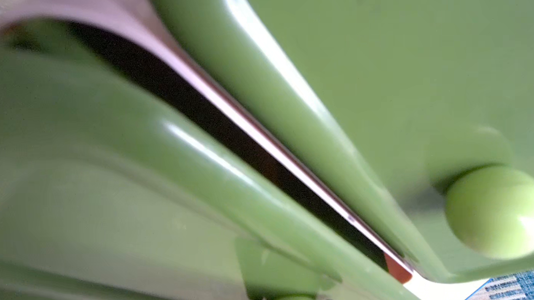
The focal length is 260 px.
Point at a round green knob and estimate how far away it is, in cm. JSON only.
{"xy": [499, 210], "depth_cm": 5.7}
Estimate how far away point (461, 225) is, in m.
0.063
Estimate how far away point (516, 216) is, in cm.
5.7
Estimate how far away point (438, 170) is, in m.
0.062
